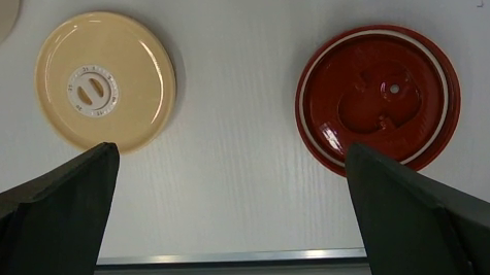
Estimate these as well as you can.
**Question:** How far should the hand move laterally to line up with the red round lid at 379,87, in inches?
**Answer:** Looks like 4.3 inches right.

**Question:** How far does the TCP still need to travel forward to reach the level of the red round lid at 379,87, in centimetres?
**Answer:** 11.9 centimetres along the approach axis.

